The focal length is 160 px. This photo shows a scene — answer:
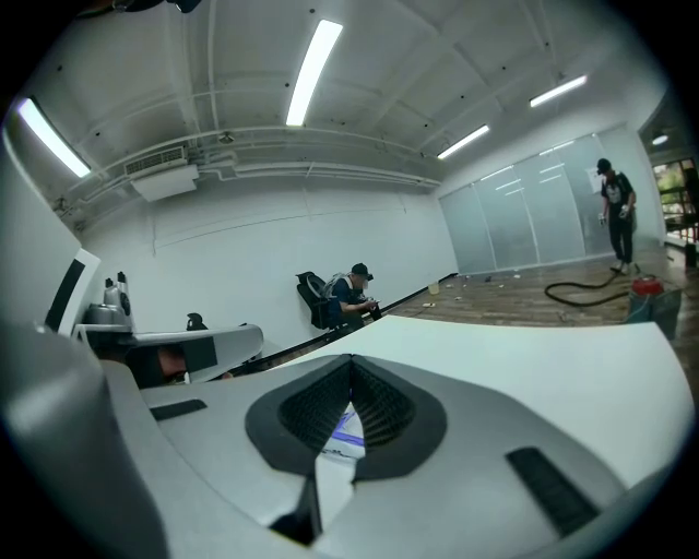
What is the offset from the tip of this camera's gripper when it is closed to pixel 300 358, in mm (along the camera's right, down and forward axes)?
(-160, 225, 400)

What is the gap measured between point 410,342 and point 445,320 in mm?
1854

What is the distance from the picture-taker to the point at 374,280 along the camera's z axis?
9.711 ft

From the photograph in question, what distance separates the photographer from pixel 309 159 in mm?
2432

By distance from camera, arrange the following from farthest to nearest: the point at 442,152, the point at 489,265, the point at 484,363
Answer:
the point at 489,265 → the point at 442,152 → the point at 484,363

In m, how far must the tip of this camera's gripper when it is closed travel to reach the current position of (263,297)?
2.41

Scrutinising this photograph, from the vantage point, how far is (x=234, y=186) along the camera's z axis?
211.5 centimetres

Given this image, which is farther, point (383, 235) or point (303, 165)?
point (383, 235)

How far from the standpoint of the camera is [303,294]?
2085mm

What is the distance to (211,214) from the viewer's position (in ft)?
6.37

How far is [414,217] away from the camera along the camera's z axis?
3.64m

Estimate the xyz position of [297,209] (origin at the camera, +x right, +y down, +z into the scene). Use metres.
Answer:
(-0.870, -1.096, 2.533)

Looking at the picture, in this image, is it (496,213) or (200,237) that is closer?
(200,237)

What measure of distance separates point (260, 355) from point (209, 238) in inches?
71.97

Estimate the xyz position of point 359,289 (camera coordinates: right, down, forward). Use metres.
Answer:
(0.106, 0.162, 1.880)

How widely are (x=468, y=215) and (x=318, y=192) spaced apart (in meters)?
3.52

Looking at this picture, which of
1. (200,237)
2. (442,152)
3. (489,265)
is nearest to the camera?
(200,237)

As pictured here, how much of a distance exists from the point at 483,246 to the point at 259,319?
15.630ft

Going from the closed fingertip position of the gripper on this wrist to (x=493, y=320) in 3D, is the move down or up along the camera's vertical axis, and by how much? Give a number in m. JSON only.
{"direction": "down", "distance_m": 0.445}

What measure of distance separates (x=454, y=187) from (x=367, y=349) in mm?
4660

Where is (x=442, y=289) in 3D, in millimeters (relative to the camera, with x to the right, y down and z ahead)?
(1930, 297, 3188)

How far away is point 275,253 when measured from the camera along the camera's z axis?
2.31 m

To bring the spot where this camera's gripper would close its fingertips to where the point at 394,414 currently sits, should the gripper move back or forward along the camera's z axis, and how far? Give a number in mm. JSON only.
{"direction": "back", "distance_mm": 32}

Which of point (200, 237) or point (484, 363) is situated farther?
point (200, 237)

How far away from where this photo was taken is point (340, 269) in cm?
271.7

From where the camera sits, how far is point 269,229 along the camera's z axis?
2.31 metres

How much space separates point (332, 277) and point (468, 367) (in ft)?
5.94
